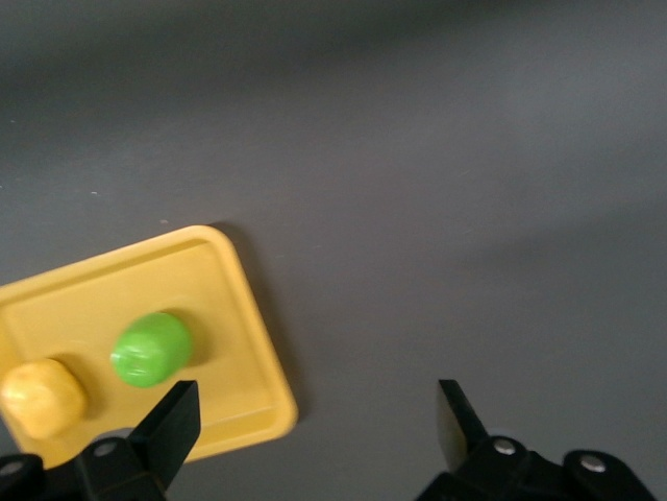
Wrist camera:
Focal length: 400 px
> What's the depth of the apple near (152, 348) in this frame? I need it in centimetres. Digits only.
40.1
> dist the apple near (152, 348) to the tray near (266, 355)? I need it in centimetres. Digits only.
11.6
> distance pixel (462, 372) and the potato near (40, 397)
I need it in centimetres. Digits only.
46.8
